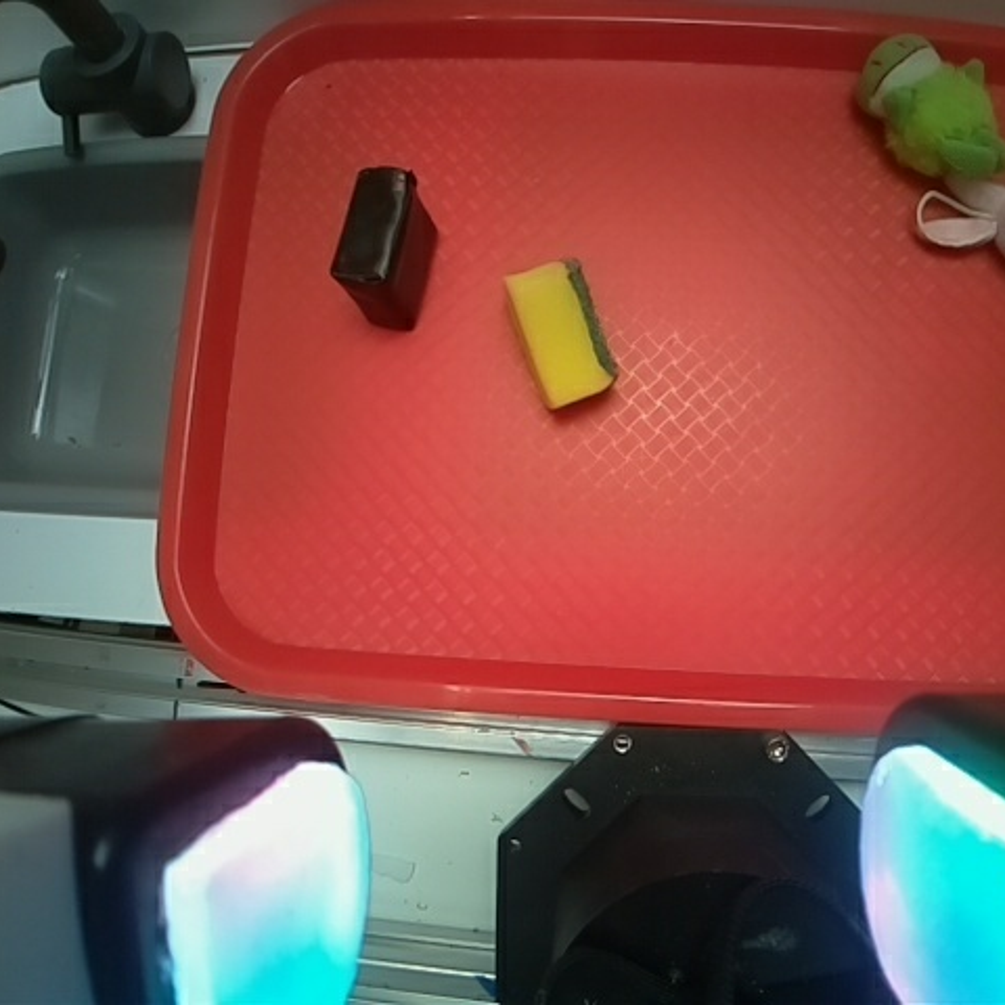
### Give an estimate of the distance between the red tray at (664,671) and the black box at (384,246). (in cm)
approximately 20.2 cm

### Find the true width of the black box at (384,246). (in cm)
approximately 4.1 cm

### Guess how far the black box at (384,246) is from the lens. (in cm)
approximately 26.6 cm

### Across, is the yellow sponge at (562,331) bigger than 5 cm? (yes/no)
no

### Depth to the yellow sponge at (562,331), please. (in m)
approximately 0.270 m

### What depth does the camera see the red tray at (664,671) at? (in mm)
approximately 282 mm

